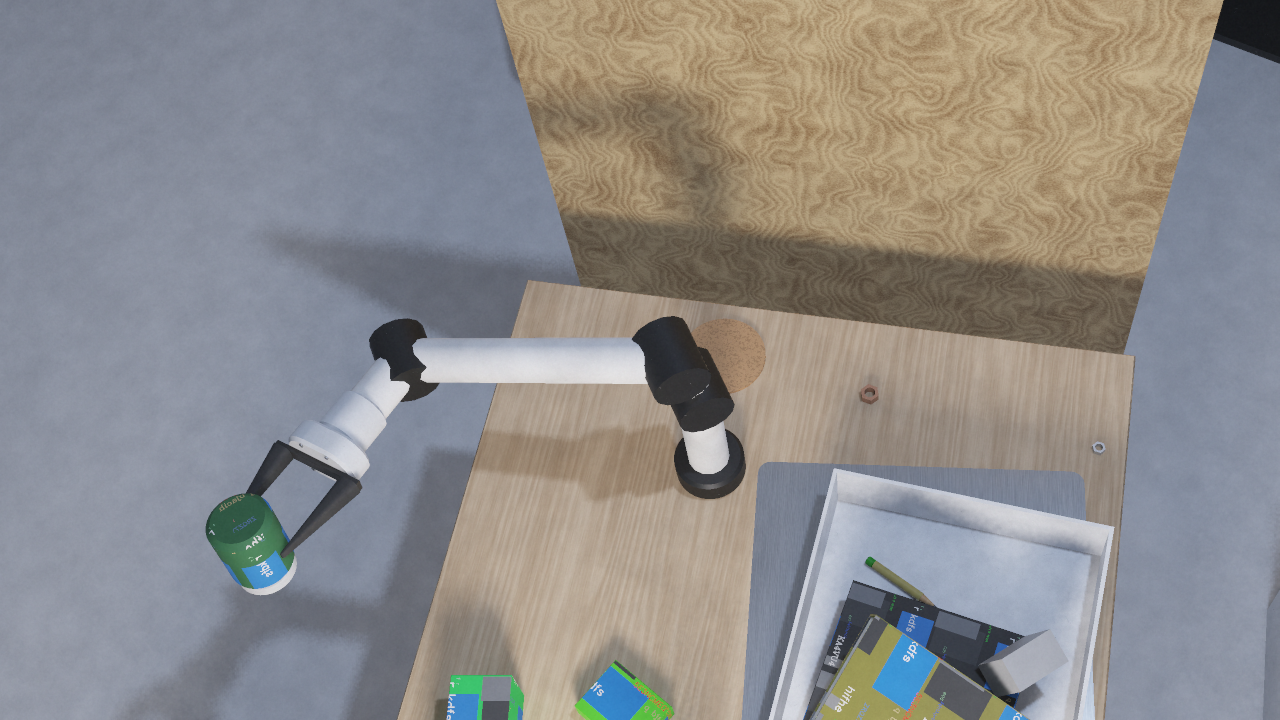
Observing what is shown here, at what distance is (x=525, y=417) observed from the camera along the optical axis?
1895mm

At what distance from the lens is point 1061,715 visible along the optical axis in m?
1.637

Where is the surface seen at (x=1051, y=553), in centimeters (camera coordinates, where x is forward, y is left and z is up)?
(172.5, -45.0, -21.2)

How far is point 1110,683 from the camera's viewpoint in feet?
7.816

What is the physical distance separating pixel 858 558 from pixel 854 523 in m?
0.042

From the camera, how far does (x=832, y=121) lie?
1.828 m

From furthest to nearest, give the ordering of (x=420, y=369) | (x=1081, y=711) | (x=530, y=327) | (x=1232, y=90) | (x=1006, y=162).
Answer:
1. (x=1232, y=90)
2. (x=530, y=327)
3. (x=1006, y=162)
4. (x=420, y=369)
5. (x=1081, y=711)

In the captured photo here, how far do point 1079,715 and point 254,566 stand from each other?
32.62 inches

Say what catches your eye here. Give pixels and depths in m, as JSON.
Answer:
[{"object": "box", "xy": [622, 698], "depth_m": 1.680}, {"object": "nut", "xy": [869, 389], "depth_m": 1.849}]

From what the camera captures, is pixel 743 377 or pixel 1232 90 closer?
pixel 743 377

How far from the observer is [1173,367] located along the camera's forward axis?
262.6cm

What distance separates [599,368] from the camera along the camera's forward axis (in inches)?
62.96

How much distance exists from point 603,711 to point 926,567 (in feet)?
1.270

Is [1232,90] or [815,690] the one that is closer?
[815,690]

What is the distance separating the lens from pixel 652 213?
2.082 m

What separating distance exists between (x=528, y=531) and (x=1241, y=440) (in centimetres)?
132.0

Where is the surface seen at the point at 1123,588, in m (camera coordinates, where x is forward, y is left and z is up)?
(2.452, -0.751, -0.355)

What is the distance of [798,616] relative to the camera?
1651 mm
